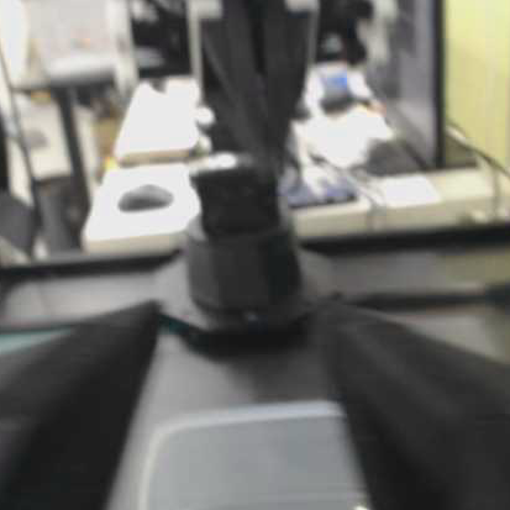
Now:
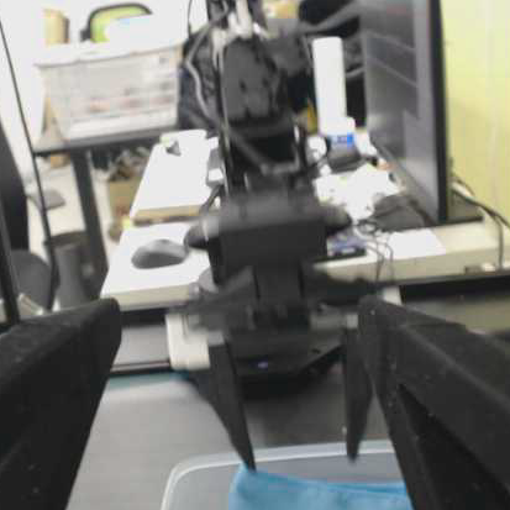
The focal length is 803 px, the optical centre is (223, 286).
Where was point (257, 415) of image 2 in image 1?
[245, 369]
